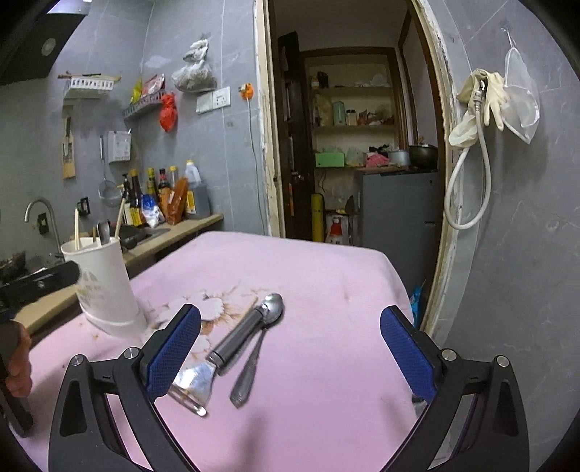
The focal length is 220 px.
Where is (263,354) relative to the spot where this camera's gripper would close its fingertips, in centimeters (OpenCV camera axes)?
(-2.6, 8.1, 8.4)

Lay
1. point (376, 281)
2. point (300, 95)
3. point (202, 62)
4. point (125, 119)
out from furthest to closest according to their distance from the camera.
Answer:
point (300, 95)
point (125, 119)
point (202, 62)
point (376, 281)

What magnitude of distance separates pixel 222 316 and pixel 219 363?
9.0 cm

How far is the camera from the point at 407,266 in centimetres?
113.5

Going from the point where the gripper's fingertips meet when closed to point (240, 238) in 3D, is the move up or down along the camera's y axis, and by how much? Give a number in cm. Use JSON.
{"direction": "up", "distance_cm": 4.7}

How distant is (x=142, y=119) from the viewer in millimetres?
882

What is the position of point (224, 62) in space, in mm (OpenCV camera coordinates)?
(-268, -762, 690)

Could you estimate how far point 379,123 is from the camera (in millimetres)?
1672

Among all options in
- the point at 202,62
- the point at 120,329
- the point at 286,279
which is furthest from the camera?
the point at 202,62

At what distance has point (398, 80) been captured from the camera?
1.38 meters

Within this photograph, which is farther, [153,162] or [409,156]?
[409,156]

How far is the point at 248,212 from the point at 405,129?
1569mm

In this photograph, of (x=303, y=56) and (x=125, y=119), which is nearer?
(x=125, y=119)

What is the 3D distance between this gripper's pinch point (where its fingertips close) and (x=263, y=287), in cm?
22.0

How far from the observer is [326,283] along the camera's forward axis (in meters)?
0.34

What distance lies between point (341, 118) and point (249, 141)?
4.442ft

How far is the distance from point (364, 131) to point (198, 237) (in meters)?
1.82

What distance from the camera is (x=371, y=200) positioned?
106.8cm

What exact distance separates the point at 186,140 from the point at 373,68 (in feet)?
6.01

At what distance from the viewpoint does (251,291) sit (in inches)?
13.28

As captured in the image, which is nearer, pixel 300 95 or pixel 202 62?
pixel 202 62

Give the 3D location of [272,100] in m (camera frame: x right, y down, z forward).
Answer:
(-0.059, -0.559, 0.749)

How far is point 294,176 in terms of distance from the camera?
57.65 inches

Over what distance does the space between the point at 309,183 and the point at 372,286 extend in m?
1.48

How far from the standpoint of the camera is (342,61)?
1552 millimetres

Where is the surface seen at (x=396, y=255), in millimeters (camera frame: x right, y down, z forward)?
(601, 70, 1137)

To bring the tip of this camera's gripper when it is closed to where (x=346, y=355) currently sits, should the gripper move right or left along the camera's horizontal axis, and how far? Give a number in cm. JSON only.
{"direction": "right", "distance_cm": 5.8}
